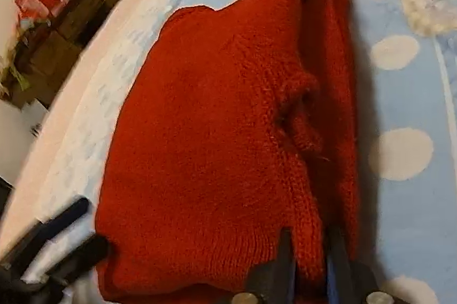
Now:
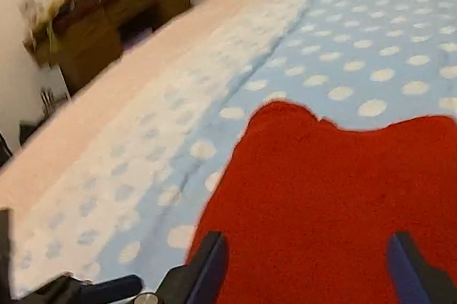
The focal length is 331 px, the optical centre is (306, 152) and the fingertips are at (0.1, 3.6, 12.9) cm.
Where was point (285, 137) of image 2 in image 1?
[179, 36]
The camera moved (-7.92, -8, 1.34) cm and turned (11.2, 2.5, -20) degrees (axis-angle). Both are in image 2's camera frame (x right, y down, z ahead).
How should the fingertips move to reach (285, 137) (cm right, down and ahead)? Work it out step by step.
Match in image 1: (179, 36)
Lens distortion: too large to triangulate
Depth by eye ~ 30.3 cm
Right of the camera = (x - centre x) * depth / focal length = (285 - 306) * 30.3 / 331 = -1.9 cm
Down from the camera = (y - centre y) * depth / focal length = (137 - 152) * 30.3 / 331 = -1.4 cm
From the fingertips = (right, down, depth) - fingertips = (-1.9, -1.4, 30.3) - (0.1, 3.6, 12.9) = (-2.0, -5.0, 17.4) cm
Between the fingers? no
